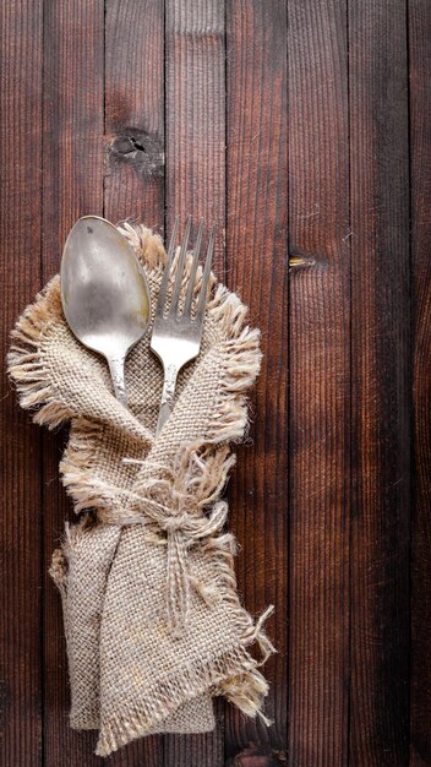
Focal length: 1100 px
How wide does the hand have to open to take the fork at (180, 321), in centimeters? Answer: 2.3
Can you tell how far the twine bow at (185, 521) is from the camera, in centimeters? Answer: 50.7
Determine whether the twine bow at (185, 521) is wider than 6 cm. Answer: No.
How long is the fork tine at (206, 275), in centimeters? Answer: 4.8
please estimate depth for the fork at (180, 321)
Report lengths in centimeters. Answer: 53.1
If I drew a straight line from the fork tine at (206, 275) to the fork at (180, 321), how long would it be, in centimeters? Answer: 2.5
